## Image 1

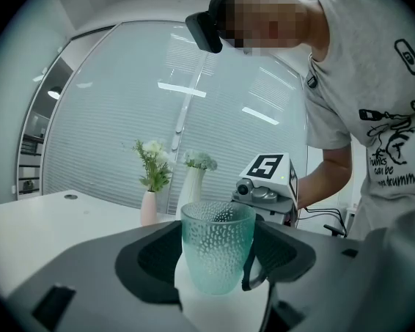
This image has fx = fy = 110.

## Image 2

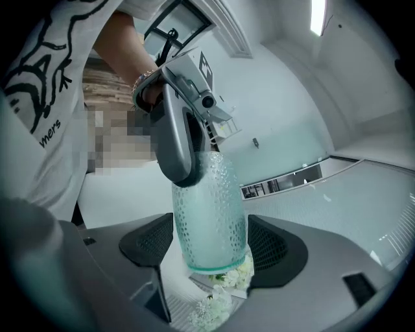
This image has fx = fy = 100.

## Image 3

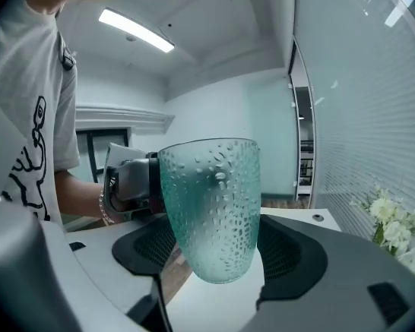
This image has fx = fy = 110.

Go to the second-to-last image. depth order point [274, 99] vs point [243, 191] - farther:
point [243, 191]
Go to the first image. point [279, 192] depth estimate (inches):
5.3
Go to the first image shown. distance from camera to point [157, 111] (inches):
22.4
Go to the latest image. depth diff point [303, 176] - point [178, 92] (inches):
-25.3
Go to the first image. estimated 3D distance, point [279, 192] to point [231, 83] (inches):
32.9
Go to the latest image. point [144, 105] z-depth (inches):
97.6
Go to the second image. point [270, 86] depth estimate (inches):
58.7
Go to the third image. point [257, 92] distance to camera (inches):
68.9
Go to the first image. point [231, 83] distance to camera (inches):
26.6
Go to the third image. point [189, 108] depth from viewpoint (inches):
101.1
